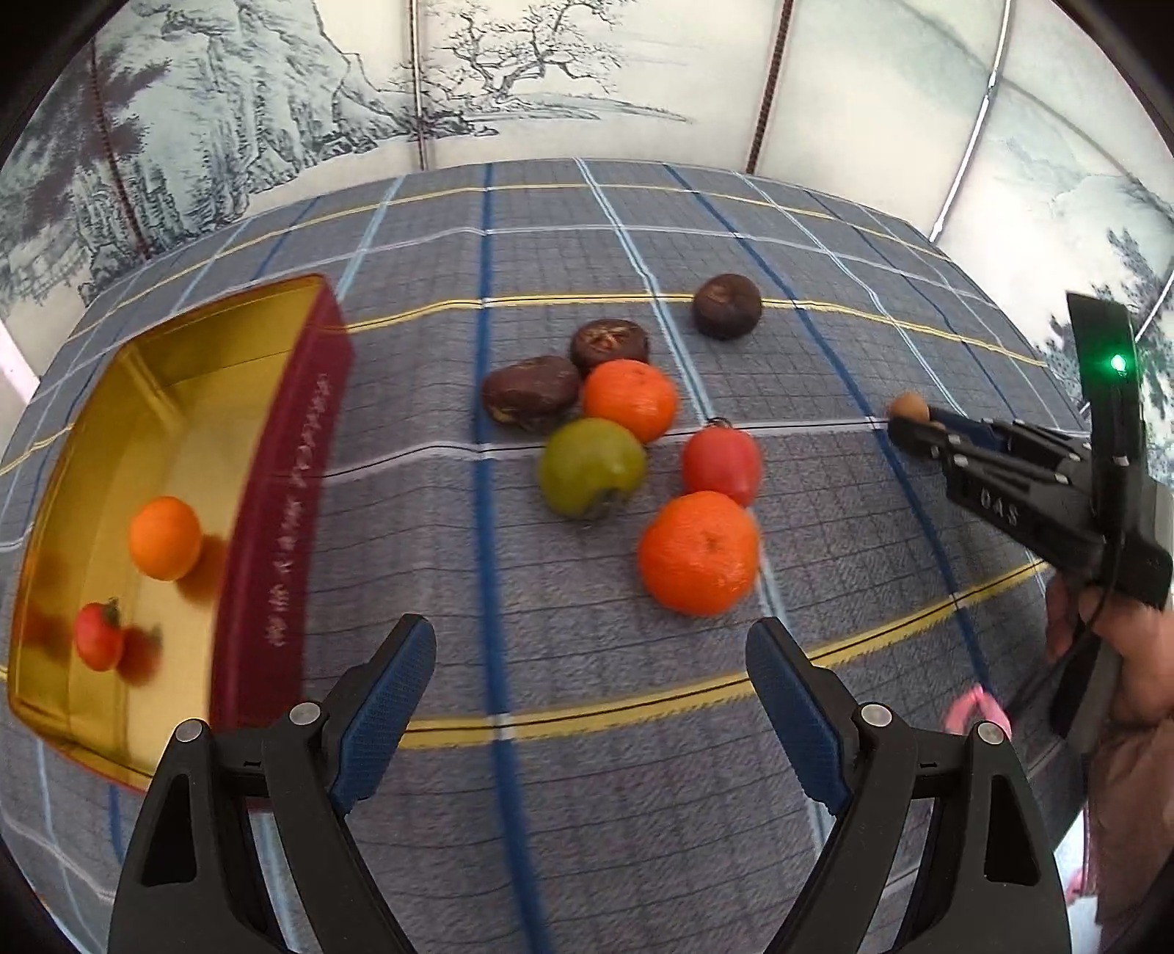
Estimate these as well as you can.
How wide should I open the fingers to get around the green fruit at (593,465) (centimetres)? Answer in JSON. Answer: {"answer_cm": 3.7}
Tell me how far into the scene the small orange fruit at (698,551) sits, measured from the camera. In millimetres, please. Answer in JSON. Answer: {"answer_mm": 132}
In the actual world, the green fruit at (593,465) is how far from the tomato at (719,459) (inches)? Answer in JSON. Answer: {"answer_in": 1.8}
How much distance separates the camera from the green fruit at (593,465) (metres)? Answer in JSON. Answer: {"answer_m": 0.148}
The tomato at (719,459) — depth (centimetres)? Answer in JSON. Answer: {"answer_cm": 15.8}
